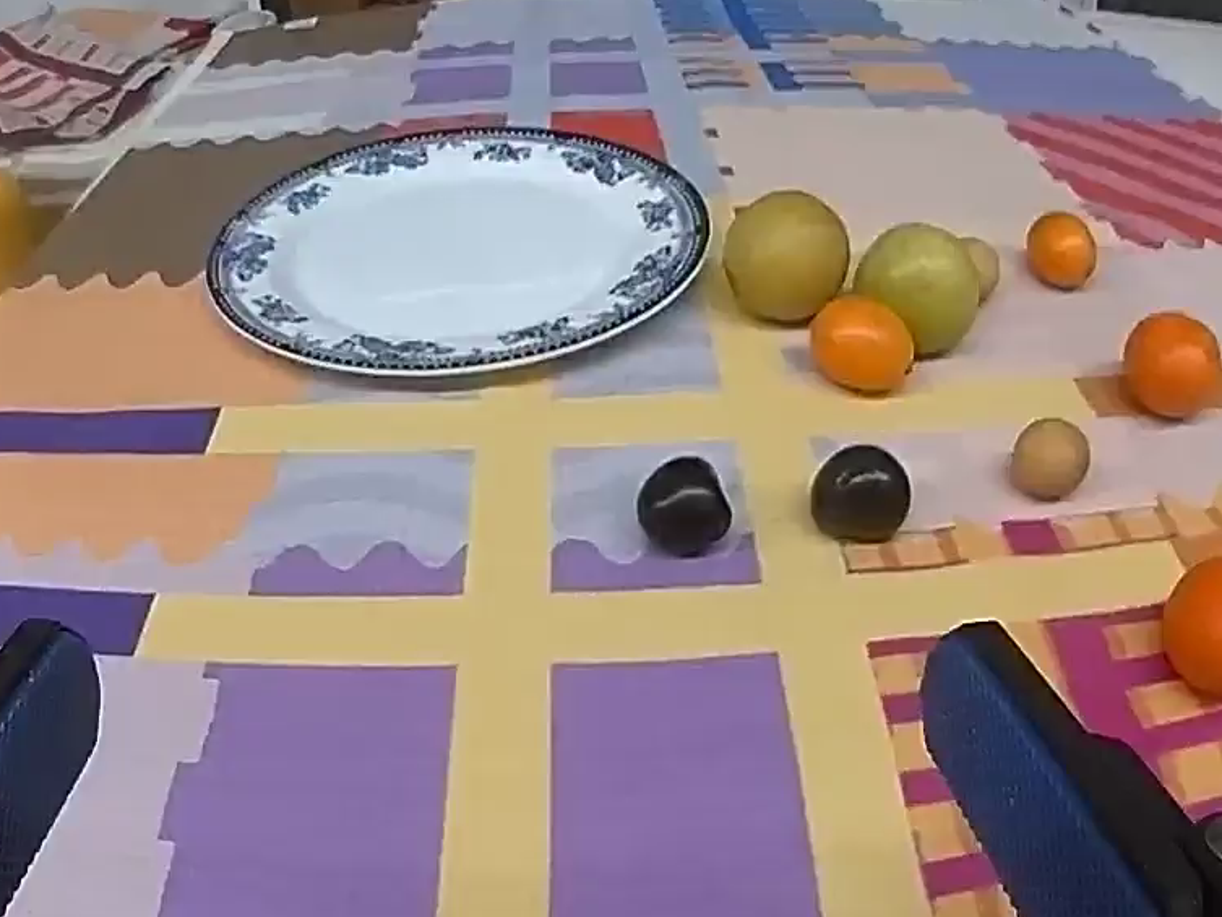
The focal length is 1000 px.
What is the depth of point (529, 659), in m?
0.257
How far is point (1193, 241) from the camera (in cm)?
41.9
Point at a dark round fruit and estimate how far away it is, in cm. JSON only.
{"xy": [859, 499], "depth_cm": 27.4}
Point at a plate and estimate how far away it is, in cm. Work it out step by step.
Position in the image: (461, 249)
Endpoints: (209, 288), (707, 217)
Size in pixels = √((707 - 209)² + (288 - 217)²) = 503 px
Actual size ≈ 21.6 cm
Distance from the camera = focal length × actual size / size in pixels = 1000 × 21.6 / 503 = 42.9 cm
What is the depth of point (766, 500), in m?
0.300
